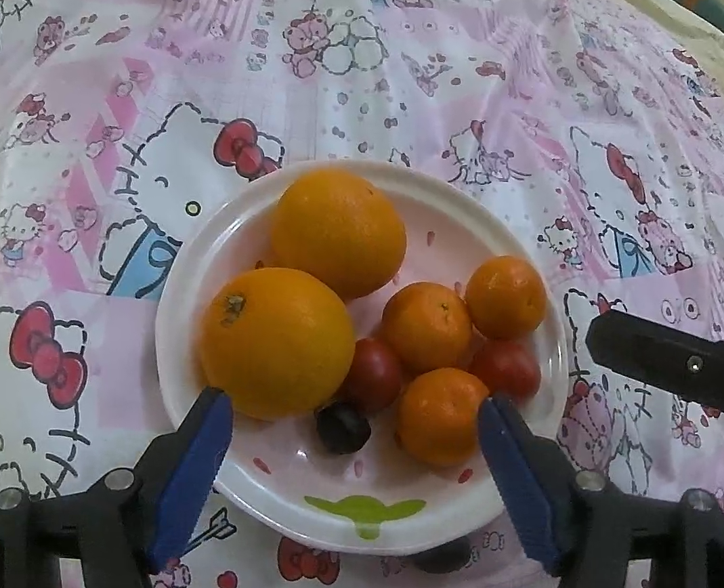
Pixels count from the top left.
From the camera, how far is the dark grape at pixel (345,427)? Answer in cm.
It's roughly 17.0 cm from the lens.
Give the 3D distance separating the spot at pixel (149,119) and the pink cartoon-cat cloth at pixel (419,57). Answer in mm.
My estimate is 234 mm.
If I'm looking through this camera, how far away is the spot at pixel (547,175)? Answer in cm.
The spot at pixel (547,175) sits about 27.3 cm away.
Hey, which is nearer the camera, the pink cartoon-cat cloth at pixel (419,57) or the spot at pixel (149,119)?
The spot at pixel (149,119), it seems.
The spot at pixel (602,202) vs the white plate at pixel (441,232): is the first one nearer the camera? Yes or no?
no
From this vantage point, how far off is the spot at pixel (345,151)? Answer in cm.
The camera is 24.9 cm from the spot at pixel (345,151).
